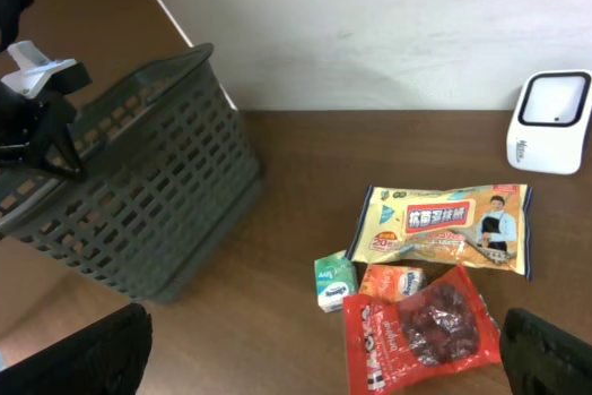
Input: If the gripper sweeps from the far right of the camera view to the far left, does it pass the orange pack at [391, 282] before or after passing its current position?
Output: Before
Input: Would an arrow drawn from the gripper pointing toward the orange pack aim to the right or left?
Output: Right
